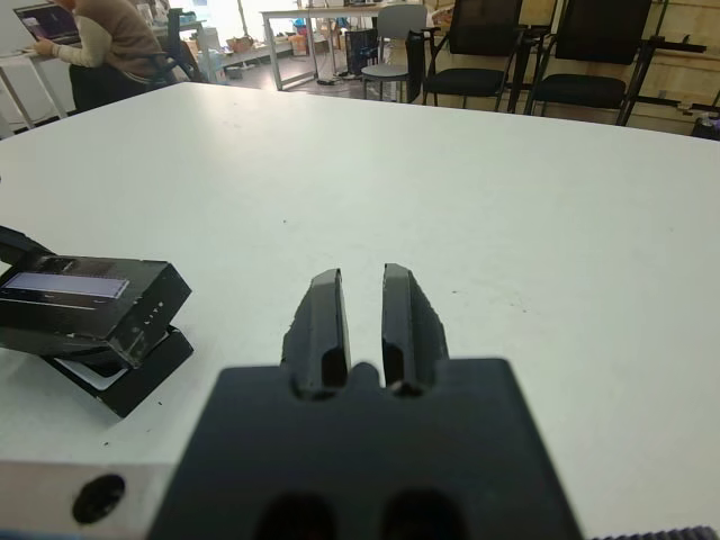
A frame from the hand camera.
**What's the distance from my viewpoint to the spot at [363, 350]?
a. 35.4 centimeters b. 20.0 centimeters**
b

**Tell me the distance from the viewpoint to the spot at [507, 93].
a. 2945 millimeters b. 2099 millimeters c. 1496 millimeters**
b

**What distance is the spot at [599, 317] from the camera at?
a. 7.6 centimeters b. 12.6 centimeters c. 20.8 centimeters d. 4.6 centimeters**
c

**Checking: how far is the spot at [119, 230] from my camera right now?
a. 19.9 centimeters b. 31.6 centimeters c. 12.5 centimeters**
b

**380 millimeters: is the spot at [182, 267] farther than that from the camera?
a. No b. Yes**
a

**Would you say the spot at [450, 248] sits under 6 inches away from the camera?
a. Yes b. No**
b

